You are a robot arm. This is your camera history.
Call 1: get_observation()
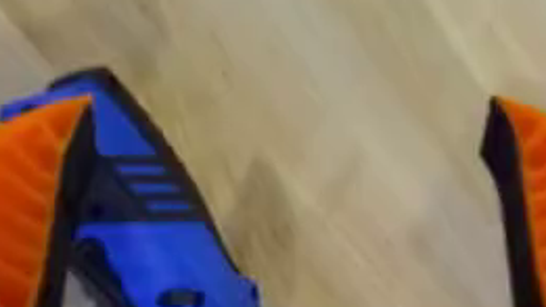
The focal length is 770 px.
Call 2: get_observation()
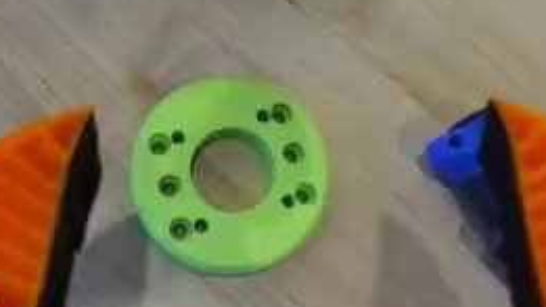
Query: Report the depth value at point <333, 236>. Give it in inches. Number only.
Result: 14.4
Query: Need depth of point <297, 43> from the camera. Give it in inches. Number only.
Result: 15.0
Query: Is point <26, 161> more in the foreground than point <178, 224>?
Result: Yep
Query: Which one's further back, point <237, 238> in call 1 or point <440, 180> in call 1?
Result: point <440, 180> in call 1
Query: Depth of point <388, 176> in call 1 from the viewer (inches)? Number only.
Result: 15.4
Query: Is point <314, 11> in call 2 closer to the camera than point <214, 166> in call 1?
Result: Nope
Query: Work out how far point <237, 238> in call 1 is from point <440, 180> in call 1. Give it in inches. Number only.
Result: 5.2
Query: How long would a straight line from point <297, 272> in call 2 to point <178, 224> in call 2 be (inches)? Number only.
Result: 2.4
